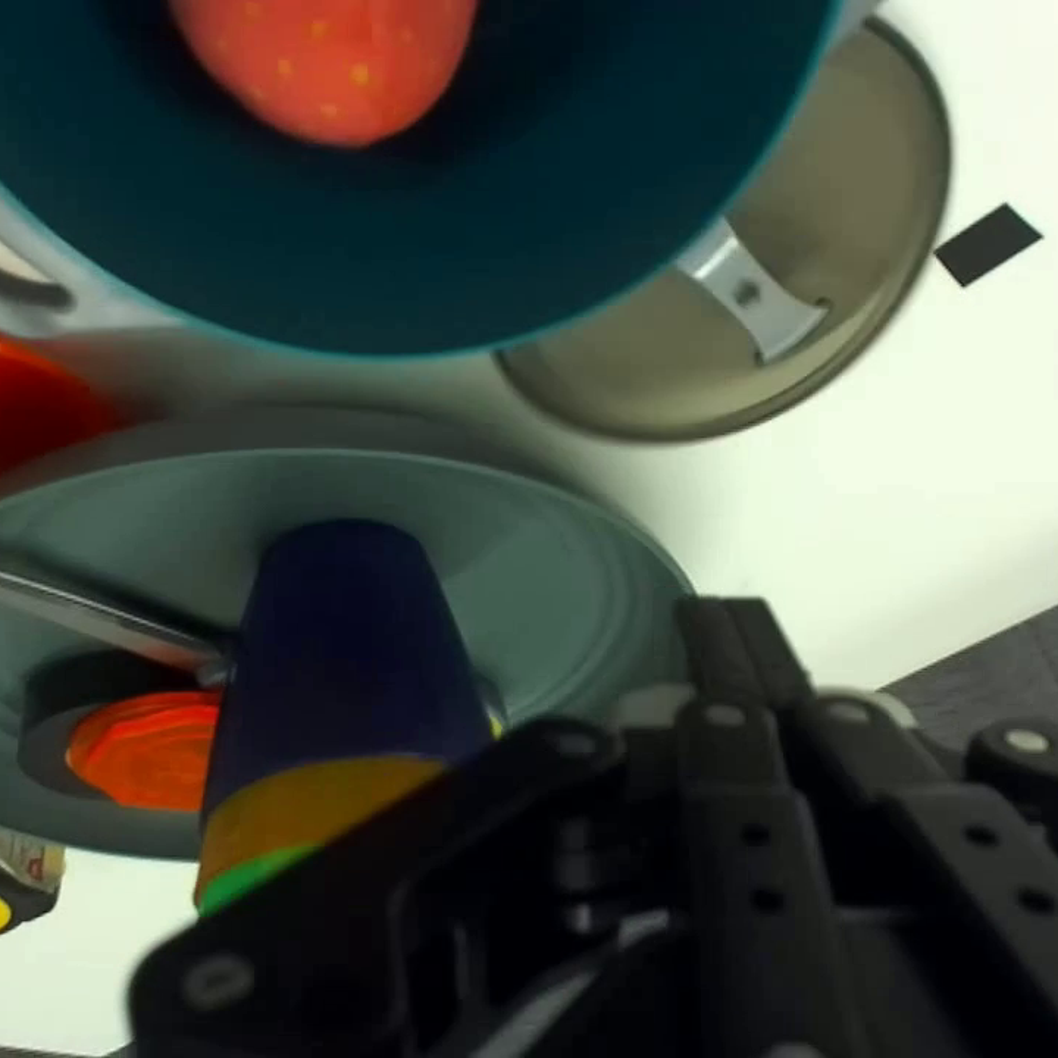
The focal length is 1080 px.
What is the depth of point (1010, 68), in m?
0.23
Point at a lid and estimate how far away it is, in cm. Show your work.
Pixel: (835, 250)
Edges: (591, 432), (946, 115)
Size in pixels = √((946 - 591)² + (432 - 115)²) = 476 px
Physical size ≈ 11.5 cm
Depth = focal length × physical size / size in pixels = 1080 × 11.5 / 476 = 26.1 cm
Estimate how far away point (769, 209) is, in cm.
25.1
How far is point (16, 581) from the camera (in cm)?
29.1
